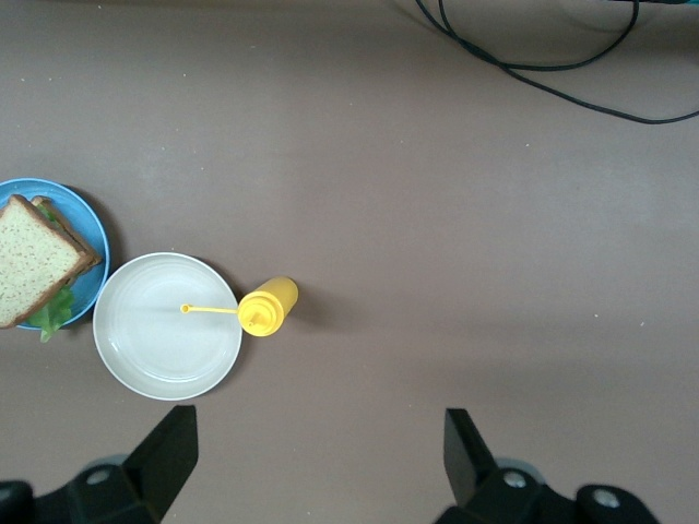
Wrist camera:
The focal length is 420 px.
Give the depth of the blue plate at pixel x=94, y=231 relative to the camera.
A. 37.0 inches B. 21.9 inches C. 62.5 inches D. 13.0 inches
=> B
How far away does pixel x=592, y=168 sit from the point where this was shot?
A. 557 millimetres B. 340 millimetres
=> A
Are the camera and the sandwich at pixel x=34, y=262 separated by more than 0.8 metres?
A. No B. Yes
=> A
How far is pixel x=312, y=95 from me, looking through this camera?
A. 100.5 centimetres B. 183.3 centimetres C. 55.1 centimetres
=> C
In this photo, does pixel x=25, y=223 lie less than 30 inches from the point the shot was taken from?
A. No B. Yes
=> B
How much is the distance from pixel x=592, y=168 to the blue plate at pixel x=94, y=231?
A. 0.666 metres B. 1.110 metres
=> A
